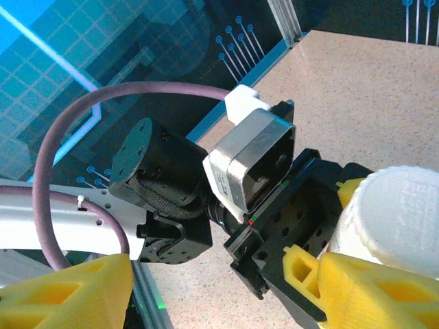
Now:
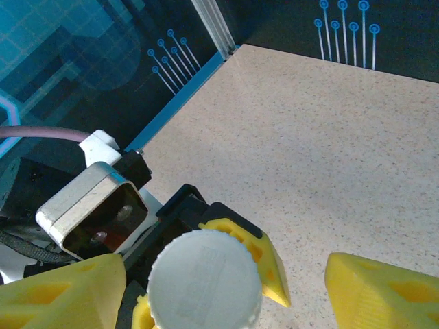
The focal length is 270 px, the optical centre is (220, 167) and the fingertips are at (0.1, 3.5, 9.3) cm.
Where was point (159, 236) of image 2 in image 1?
[294, 194]
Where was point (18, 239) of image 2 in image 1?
[152, 192]
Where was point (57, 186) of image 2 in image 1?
[178, 147]
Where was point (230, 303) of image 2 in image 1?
out of view
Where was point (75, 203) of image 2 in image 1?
[250, 142]
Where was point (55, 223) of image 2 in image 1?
[234, 160]
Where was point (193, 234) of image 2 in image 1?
[390, 170]
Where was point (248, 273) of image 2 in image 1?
out of view
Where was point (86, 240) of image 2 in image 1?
[252, 183]
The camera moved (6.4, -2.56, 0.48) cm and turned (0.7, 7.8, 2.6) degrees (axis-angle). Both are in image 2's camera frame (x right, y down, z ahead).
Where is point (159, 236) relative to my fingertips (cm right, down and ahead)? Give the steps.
Match in image 1: (294, 194)
Lens distortion: small
Corrected for the turn = (294, 194) rotated by (-0.7, -7.8, -2.6) degrees = (257, 194)
Shift in x = 257 − 159 = 98 px
Pixels from centre = 257 − 220 = 37 px
Depth = (focal length × move right − pixels from centre × move ahead) ÷ shift = (270 × 6.4 − 37 × 0.48) ÷ 98 = (1728 − 17.76) ÷ 98 = 1710.24 ÷ 98 = 17.5 cm
Right of the camera = (x − centre x) × depth ÷ focal length = (159 − 220) × 17.5 ÷ 270 = -4.0 cm
Down from the camera = (y − centre y) × depth ÷ focal length = (236 − 167) × 17.5 ÷ 270 = 4.5 cm
From the fingertips = (right, down, depth) − fingertips = (-4.0, 4.5, 17.5) − (0.1, 3.5, 9.3) = (-4.1, 1.0, 8.2) cm
Between the fingers? no
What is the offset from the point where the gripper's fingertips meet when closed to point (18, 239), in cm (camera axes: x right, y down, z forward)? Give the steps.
Match in image 1: (152, 192)
Lens distortion: small
Corrected for the turn = (152, 192) rotated by (-0.7, -7.8, -2.6) degrees = (113, 201)
Shift in x = 113 − 18 = 95 px
Pixels from centre = 113 − 220 = -107 px
Depth = (focal length × move right − pixels from centre × move ahead) ÷ shift = (270 × 6.4 − (-107) × 0.48) ÷ 95 = (1728 − (-51.36)) ÷ 95 = 1779.36 ÷ 95 = 18.7 cm
Right of the camera ≈ -14.2 cm
Down from the camera ≈ 5.1 cm
From the fingertips = (right, down, depth) − fingertips = (-14.2, 5.1, 18.7) − (0.1, 3.5, 9.3) = (-14.3, 1.6, 9.4) cm
Between the fingers? no
